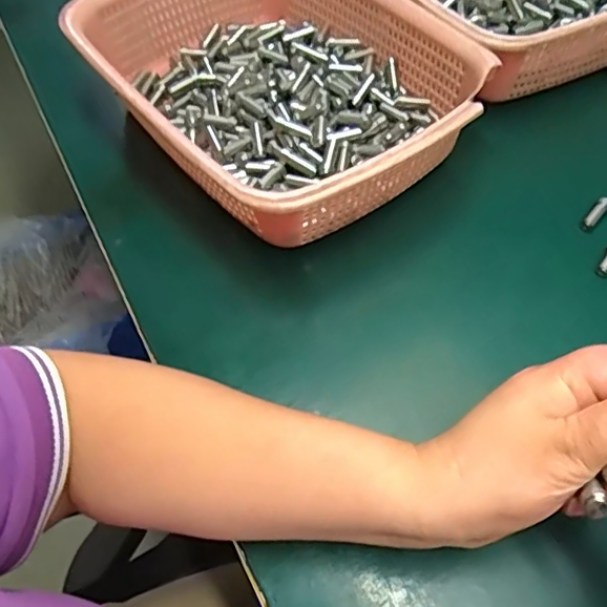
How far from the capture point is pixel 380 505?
0.24 meters

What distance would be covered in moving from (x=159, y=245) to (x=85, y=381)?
15.9 cm

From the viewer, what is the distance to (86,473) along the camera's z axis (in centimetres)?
27.0

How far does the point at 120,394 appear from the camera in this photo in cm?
28.3

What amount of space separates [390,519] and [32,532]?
16.0 centimetres

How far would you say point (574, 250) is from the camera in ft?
1.27

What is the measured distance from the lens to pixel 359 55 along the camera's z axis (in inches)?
19.16

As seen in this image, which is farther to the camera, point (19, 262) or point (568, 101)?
point (19, 262)

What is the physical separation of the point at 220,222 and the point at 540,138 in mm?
251

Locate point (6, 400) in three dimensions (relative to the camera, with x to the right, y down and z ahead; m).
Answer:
(-0.127, 0.042, 0.260)

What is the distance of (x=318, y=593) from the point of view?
28.0 cm

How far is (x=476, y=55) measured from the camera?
1.332 feet

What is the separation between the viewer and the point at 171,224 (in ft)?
1.42

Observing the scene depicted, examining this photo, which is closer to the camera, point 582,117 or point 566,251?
point 566,251

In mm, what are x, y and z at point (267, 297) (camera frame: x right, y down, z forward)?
(-24, -4, 390)

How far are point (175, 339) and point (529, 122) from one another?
31.8cm

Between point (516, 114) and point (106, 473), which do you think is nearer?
point (106, 473)

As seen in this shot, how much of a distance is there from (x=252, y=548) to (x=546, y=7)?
1.553 feet

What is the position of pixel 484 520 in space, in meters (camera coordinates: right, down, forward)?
(0.074, 0.089, 0.235)

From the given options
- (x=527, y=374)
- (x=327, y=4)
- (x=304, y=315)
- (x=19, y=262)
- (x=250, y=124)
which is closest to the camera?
(x=527, y=374)

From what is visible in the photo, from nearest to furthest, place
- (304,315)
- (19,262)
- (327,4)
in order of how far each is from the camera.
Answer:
(304,315) < (327,4) < (19,262)

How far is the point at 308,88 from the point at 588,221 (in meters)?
0.23

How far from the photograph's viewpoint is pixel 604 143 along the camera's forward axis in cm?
44.7
